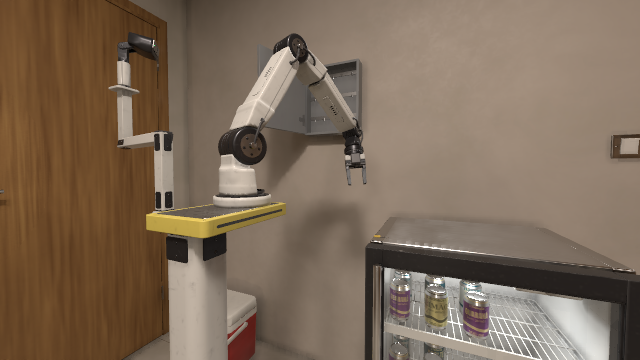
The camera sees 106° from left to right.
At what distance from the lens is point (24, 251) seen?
3.488 ft

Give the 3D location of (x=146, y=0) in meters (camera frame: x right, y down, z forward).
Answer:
(-1.081, -1.119, 1.516)

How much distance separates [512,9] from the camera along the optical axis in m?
1.01

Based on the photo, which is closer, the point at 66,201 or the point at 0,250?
the point at 0,250

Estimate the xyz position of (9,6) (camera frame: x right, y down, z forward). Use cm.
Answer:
(-129.6, -72.4, 101.6)

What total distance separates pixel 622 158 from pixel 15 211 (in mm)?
2421

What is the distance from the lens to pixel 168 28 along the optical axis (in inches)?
64.84

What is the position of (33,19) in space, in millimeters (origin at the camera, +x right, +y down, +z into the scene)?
(-1269, -711, 1078)

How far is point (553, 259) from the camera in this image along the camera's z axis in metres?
0.61

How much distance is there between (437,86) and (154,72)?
167.9 cm

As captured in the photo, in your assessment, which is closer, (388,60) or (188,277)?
(188,277)

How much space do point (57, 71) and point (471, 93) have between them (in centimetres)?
191.5

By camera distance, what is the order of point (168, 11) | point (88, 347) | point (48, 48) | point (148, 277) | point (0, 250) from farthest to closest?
1. point (168, 11)
2. point (148, 277)
3. point (88, 347)
4. point (48, 48)
5. point (0, 250)

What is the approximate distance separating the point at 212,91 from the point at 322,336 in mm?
1719

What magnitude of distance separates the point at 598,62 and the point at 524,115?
0.28m

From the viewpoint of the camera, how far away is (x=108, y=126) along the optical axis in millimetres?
1337

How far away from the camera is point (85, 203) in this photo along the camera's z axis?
4.105 feet

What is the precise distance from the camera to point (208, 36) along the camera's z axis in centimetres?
168.6

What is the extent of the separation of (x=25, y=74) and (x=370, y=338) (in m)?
1.74

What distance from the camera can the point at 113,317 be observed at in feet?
4.50

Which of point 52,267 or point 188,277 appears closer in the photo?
point 188,277

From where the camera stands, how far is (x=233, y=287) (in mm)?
1663

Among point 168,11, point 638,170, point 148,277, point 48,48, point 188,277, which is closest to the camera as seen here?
point 188,277
